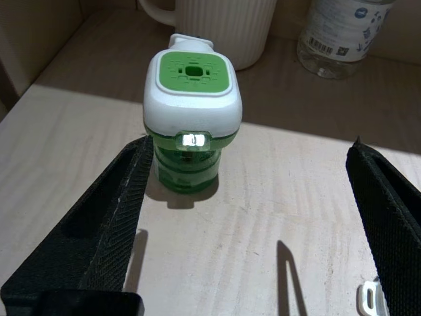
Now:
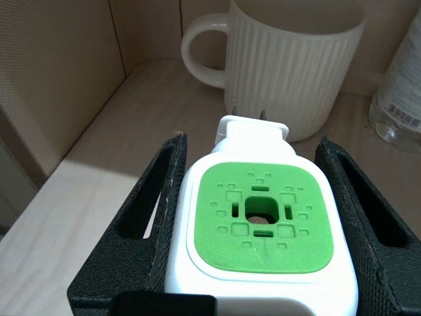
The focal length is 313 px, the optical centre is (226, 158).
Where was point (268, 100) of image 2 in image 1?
[211, 35]
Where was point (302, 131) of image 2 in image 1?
[241, 63]
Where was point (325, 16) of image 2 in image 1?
out of view
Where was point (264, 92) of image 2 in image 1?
[207, 24]
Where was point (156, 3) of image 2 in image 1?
out of view
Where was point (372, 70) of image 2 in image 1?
[298, 15]
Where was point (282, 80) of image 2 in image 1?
[222, 11]
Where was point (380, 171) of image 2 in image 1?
[304, 91]
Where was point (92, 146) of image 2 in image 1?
[59, 74]
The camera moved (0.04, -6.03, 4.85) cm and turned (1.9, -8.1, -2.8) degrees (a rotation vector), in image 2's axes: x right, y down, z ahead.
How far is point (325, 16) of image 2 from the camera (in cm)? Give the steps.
Match in image 1: out of view, so can't triangulate
Estimated depth ≈ 22.7 cm
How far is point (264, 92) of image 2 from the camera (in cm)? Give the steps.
Match in image 1: (207, 24)
Lens distortion: small
With the camera's turn undone = (207, 24) rotated by (-1.9, 8.1, 2.8) degrees = (258, 36)
Disparity in y = 36 − 92 = -56 px
Pixels from centre = 36 − 158 = -122 px
Depth = (focal length × move down − pixels from centre × move ahead) ÷ disparity = (313 × (-6.03) − (-122) × 4.85) ÷ (-56) = (-1887.39 − (-591.7)) ÷ (-56) = -1295.69 ÷ (-56) = 23.1 cm
